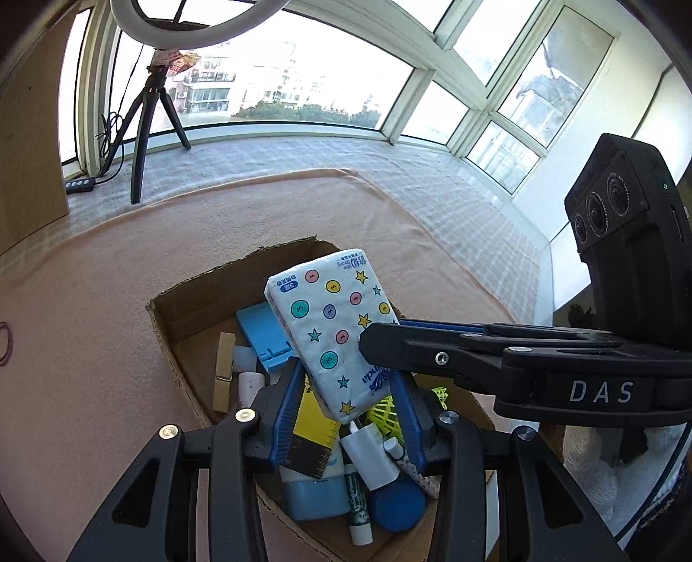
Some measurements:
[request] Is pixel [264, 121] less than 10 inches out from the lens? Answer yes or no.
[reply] no
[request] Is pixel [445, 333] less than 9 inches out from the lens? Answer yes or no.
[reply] yes
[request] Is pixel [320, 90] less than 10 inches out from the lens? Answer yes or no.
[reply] no
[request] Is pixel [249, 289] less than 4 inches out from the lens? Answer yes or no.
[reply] no
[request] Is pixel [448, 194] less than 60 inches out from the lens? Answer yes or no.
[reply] yes
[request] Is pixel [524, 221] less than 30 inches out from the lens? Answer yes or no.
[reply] no
